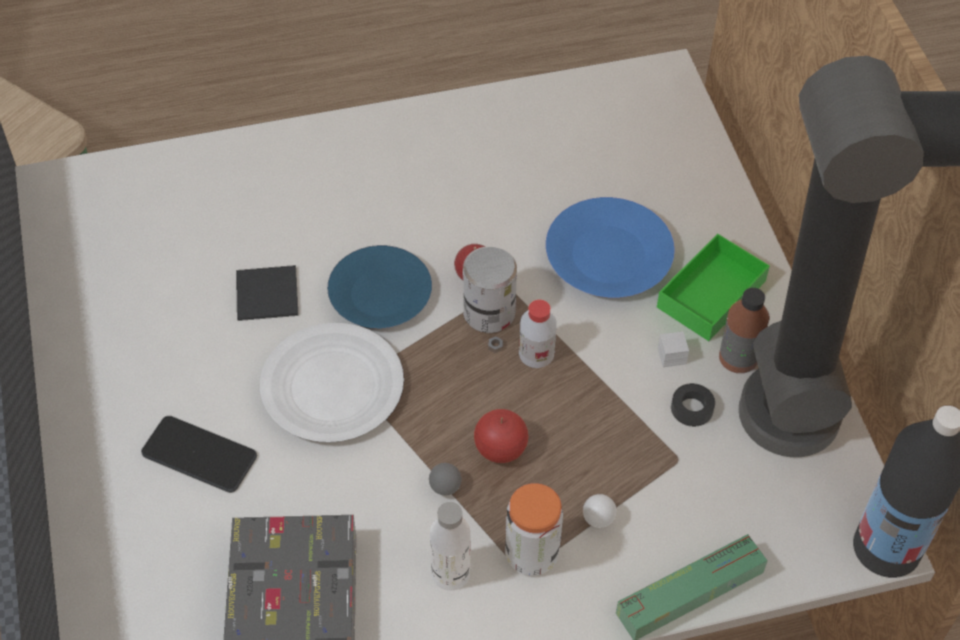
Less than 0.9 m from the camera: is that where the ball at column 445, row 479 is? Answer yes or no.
no
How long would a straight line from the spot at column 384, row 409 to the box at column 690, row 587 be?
0.5 m
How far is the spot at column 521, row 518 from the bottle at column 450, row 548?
0.1 m
